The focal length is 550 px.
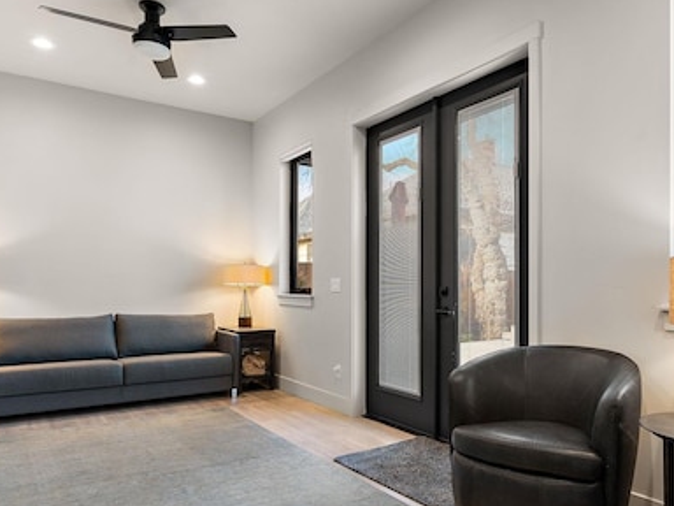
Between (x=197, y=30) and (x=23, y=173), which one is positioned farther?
(x=23, y=173)

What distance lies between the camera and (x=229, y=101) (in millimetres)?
5953

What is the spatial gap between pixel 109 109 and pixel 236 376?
2980mm

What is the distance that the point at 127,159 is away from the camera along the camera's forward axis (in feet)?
19.6

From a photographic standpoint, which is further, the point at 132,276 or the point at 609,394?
the point at 132,276

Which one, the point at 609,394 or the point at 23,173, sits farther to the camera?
the point at 23,173

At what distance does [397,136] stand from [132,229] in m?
3.13

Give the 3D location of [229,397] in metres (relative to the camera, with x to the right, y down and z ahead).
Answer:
(-1.04, 1.43, 5.41)

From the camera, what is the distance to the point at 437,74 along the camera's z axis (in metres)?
3.70

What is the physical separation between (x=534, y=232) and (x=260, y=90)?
357 cm

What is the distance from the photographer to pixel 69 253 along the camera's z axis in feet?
18.6

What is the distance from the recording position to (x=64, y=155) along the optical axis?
571cm

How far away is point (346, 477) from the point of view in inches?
121

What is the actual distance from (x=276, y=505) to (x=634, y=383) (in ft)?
5.91

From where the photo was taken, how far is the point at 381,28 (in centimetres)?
423

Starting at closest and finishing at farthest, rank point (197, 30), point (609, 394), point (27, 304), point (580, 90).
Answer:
point (609, 394) < point (580, 90) < point (197, 30) < point (27, 304)

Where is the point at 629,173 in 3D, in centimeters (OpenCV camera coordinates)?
(135, -37, 241)

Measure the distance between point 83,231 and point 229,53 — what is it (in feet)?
7.77

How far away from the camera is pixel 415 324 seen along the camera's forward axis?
13.2 ft

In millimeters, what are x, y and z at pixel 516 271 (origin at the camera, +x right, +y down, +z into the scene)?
(1093, 113, 3191)

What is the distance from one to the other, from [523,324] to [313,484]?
1519mm

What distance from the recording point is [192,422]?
4.47 metres

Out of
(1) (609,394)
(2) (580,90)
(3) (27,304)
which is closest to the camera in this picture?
(1) (609,394)
